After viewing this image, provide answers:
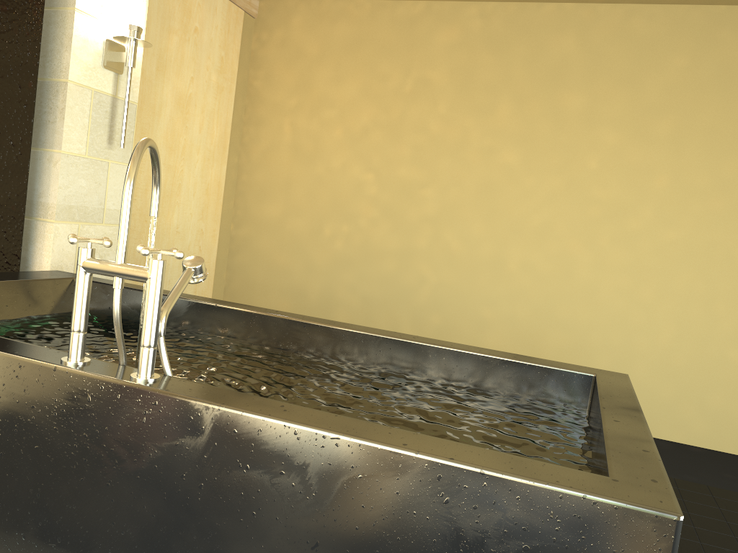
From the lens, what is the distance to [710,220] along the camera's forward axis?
387cm

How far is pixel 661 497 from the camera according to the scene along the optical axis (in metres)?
0.93

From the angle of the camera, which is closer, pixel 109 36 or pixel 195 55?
pixel 109 36

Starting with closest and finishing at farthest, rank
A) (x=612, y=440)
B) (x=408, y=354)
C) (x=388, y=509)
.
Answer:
(x=388, y=509), (x=612, y=440), (x=408, y=354)

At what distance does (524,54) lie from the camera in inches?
165

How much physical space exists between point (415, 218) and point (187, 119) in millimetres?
1657

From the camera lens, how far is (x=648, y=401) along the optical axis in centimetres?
399

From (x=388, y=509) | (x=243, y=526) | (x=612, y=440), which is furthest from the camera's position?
(x=612, y=440)

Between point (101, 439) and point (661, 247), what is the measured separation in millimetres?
3631

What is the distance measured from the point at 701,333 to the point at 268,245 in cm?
298

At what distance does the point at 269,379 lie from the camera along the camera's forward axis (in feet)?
5.74

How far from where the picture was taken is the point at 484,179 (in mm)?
4282

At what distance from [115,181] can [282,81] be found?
194cm

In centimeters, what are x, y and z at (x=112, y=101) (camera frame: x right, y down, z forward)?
(-123, -79, 305)

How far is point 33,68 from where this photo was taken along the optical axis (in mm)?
2628

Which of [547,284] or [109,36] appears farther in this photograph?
[547,284]

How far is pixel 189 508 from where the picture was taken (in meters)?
1.12

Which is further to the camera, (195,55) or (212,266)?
(212,266)

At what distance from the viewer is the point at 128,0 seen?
294cm

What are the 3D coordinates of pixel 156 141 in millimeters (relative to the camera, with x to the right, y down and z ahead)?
(-1300, -766, 3902)

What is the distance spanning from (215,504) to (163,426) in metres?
0.16

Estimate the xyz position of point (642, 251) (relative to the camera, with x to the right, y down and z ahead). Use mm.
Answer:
(1707, -95, 3989)

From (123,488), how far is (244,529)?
0.25m
